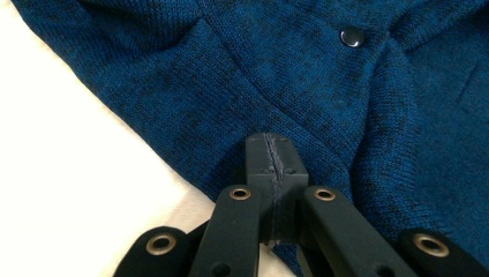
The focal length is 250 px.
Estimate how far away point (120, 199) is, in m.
0.109
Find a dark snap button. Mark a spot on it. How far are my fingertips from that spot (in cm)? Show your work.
Where the fingertips would meet: at (265, 155), depth ≈ 11.4 cm
Dark snap button: at (352, 36), depth ≈ 12.8 cm
Ahead = object depth − fingertip depth = 12.8 − 11.4 = 1.4 cm
Right of the fingertips ≈ 4.6 cm
Down from the fingertips ≈ -6.0 cm
Distance = √(ahead² + right² + down²) = √(1.4² + 4.6² + (-6.0)²) = 7.7 cm
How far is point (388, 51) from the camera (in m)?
0.127
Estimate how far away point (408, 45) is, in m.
0.130
